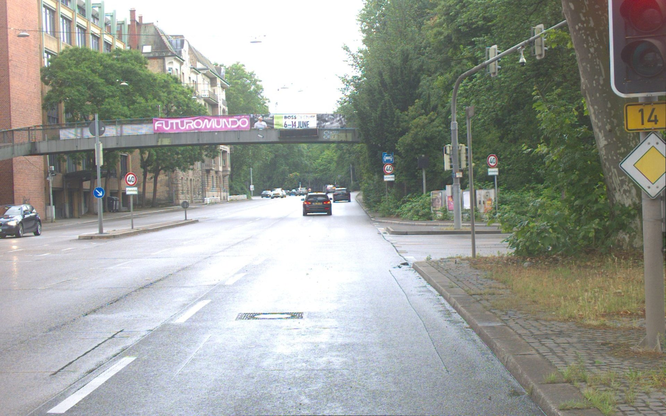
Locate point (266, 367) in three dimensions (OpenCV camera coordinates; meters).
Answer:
(-0.56, 1.41, 10.35)

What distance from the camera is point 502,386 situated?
30.6ft

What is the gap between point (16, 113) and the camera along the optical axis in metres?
78.0

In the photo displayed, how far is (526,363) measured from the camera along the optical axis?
978 centimetres

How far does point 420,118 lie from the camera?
61901 mm

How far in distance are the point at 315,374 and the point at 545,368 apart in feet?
6.37

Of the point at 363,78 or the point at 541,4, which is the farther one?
the point at 363,78

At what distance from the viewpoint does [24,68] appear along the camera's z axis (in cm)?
7897

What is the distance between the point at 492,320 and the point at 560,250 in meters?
10.0

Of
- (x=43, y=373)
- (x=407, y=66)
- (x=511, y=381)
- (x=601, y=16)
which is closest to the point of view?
(x=511, y=381)

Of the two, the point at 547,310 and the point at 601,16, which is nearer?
the point at 547,310

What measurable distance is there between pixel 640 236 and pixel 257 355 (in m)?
12.6

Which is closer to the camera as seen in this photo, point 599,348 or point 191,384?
point 191,384

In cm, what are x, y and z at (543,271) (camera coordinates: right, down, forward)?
(340, 108, 1905)

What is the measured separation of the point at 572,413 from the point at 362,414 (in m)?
1.49

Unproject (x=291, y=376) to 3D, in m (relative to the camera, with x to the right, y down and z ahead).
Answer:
(-0.32, 1.42, 9.80)

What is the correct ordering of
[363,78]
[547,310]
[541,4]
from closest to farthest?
[547,310]
[541,4]
[363,78]

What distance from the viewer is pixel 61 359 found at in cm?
1108

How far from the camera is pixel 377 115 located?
211 feet

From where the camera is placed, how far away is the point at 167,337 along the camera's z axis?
500 inches

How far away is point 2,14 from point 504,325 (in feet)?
233

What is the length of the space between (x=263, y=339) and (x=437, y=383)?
3277mm

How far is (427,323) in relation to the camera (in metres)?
13.6
